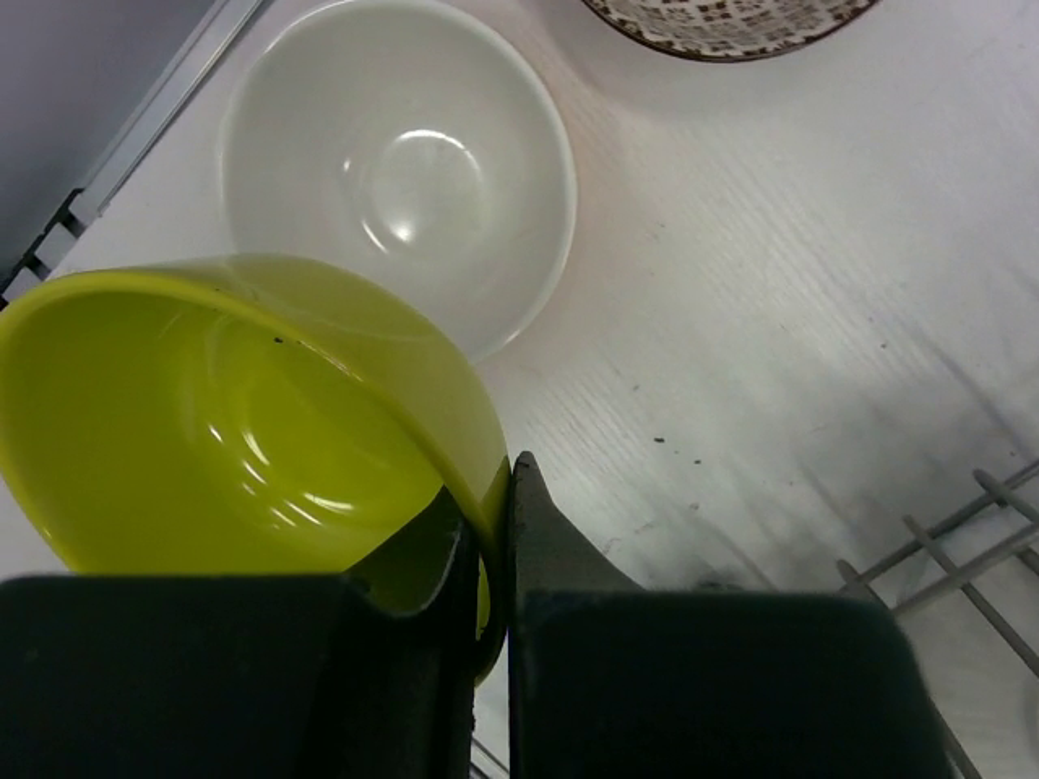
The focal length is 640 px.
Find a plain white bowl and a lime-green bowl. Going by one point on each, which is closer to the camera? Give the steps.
Plain white bowl: at (400, 171), depth ≈ 24.5 cm
Lime-green bowl: at (228, 438), depth ≈ 16.4 cm
Depths: 16.4 < 24.5
Closer: lime-green bowl
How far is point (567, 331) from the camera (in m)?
0.261
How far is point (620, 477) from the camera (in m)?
0.277
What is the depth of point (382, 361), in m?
0.106
